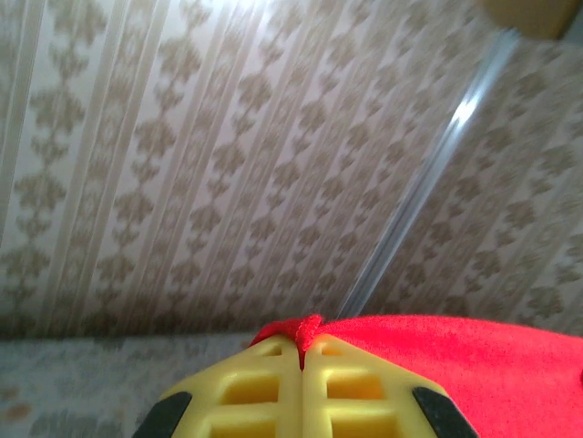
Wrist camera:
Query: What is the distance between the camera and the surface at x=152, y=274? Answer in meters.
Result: I'd estimate 0.729 meters.
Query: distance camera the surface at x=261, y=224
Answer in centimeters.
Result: 80.7 centimeters.
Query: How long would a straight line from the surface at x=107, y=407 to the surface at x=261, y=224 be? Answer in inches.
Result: Looks like 17.6 inches.
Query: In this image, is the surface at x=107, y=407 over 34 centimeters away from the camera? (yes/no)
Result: yes
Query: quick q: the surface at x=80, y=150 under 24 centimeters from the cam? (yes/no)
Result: no
